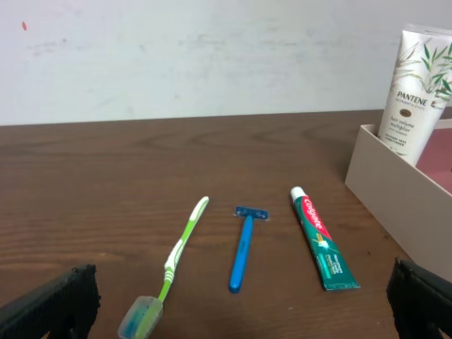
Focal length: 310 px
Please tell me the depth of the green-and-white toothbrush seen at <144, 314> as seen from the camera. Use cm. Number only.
24.7

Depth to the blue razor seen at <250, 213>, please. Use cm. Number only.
36.5

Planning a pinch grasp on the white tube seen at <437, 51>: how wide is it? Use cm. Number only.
6.1

